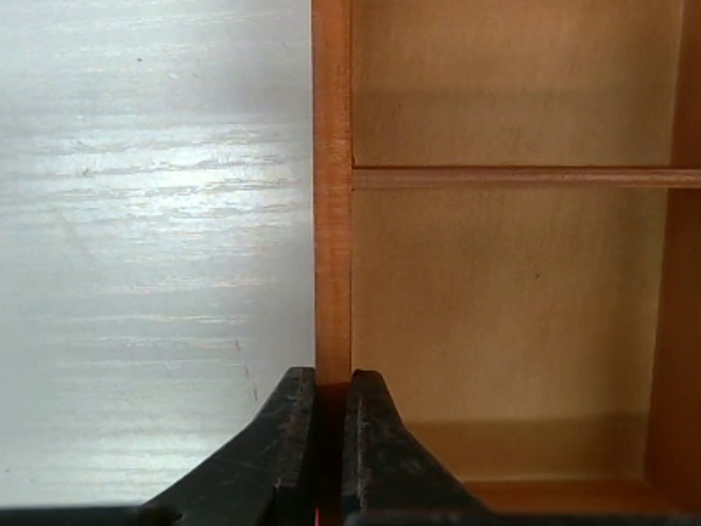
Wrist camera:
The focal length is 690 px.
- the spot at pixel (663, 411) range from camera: 17.0 cm
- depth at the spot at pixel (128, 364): 17.8 cm
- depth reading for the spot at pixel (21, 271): 17.5 cm
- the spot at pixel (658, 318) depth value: 17.2 cm
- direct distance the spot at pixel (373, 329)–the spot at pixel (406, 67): 6.4 cm
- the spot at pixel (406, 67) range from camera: 16.3 cm
